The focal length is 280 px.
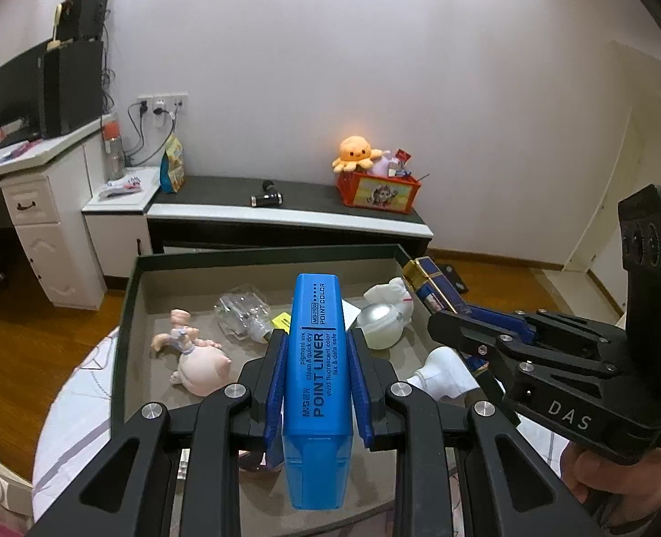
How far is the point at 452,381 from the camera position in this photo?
19.1 centimetres

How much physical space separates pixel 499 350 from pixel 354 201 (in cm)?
111.6

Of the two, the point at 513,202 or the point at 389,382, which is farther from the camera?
the point at 513,202

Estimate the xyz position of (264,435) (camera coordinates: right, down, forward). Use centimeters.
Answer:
(-1.7, 4.5, 6.4)

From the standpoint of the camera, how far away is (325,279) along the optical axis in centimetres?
13.0

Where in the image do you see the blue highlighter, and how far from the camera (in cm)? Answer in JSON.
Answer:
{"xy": [319, 389], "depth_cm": 9.3}

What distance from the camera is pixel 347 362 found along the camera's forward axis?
0.337 feet

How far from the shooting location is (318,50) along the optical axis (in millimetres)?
901

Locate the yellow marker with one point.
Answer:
(283, 319)

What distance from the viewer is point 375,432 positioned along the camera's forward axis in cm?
6.5

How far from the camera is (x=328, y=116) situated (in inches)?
43.64

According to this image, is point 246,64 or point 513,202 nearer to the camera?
point 246,64

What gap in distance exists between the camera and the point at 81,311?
0.864 m

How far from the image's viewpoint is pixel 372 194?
116.1 cm

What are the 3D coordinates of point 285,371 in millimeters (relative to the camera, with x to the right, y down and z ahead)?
(-16, 39, 99)

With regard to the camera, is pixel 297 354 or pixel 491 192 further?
pixel 491 192

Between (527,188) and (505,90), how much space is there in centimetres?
75.1

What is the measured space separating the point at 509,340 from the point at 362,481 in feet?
0.482

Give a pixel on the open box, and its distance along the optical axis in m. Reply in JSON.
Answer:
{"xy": [126, 303], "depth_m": 0.174}

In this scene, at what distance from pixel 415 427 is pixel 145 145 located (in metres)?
1.389
